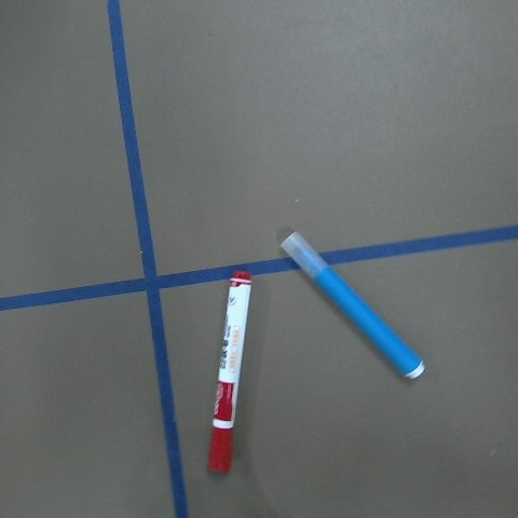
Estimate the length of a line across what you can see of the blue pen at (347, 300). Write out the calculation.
Physical size ≈ 13.1 cm
Edges: (287, 238), (419, 374)
Size in pixels = √((419 - 287)² + (374 - 238)²) = 190 px
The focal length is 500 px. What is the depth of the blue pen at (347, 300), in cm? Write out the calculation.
Depth = focal length · physical size / size in pixels = 500 · 13.1 / 190 = 34.5 cm
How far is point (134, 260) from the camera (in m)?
0.382
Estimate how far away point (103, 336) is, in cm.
38.2
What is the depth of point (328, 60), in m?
0.373
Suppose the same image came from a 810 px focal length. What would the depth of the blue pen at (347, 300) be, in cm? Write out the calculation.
Depth = focal length · physical size / size in pixels = 810 · 13.1 / 190 = 55.8 cm
